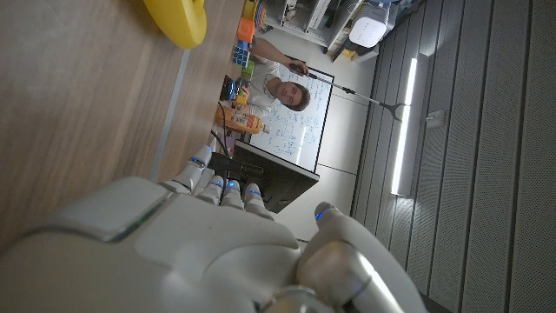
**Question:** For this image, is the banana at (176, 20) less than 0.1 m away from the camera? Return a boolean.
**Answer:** false

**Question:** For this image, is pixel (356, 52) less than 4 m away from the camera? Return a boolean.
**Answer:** true

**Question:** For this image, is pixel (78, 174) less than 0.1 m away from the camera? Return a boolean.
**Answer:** false

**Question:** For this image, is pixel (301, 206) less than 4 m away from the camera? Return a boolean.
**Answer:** true

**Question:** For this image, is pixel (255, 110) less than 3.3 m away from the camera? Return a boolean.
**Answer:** true

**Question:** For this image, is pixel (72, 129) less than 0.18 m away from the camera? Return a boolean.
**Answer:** true

